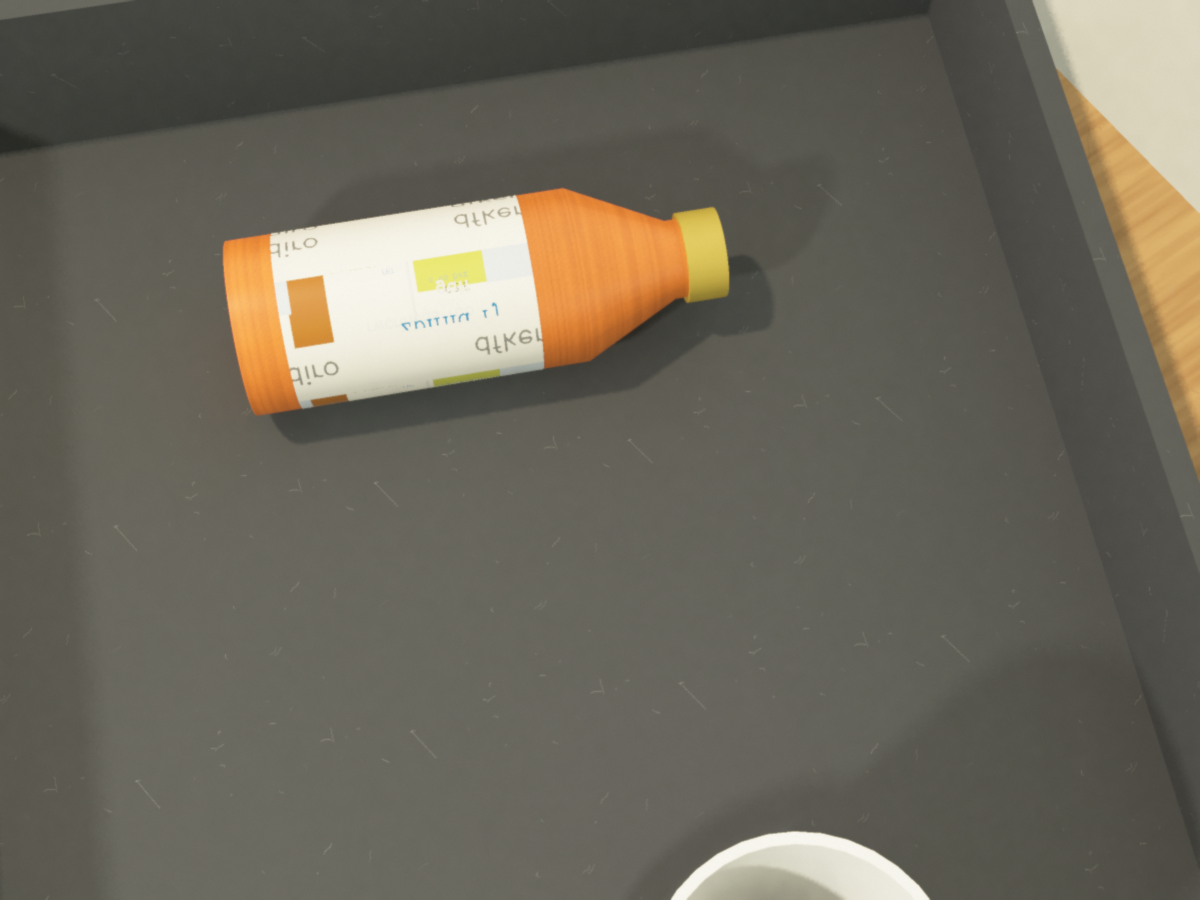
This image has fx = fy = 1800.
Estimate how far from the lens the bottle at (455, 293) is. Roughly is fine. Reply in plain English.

Around 0.56 meters.

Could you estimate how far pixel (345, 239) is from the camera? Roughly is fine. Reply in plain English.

It's 0.57 meters away.

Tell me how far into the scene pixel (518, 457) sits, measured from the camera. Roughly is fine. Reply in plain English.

It's about 0.60 meters away.

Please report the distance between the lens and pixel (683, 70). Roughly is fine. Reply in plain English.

I'd estimate 0.66 meters.

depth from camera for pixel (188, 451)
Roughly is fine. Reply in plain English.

Maybe 0.60 meters.

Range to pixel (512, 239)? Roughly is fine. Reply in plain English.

0.57 meters from the camera.

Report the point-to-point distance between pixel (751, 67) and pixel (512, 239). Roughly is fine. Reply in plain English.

About 0.15 meters.

